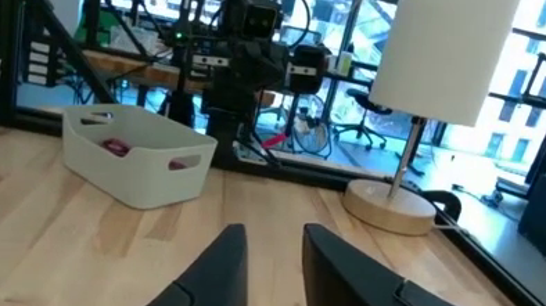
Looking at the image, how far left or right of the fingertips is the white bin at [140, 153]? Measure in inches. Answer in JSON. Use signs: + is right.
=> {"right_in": -5.0}
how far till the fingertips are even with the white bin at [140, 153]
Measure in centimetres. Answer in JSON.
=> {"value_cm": 40.2}
